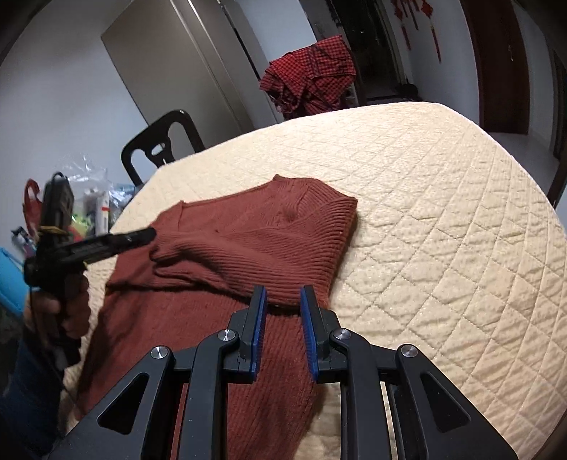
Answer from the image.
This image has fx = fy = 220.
[request] Tell me if the spot at pixel 435,141 is beyond 10 cm from the camera.
1. No
2. Yes
[reply] 2. Yes
[request] What depth would a depth sensor at the camera report for the spot at pixel 270,141?
1. 121.0 cm
2. 72.5 cm
3. 201.9 cm
4. 43.5 cm
[reply] 4. 43.5 cm
[request] Say whether the spot at pixel 354,115 sits closer to the lens than the spot at pixel 460,270 does.
1. Yes
2. No
[reply] 2. No
[request] For this image, determine the depth of the spot at pixel 210,169.
1. 44.5 cm
2. 30.7 cm
[reply] 1. 44.5 cm
[request] I'd like to know the distance between the spot at pixel 171,336 and the spot at pixel 460,270.
1. 43.7 cm
2. 25.4 cm
[reply] 2. 25.4 cm
[request] how far is it the spot at pixel 270,141 to the spot at pixel 210,169
1. 8.8 cm
2. 14.0 cm
3. 5.6 cm
4. 3.5 cm
[reply] 2. 14.0 cm
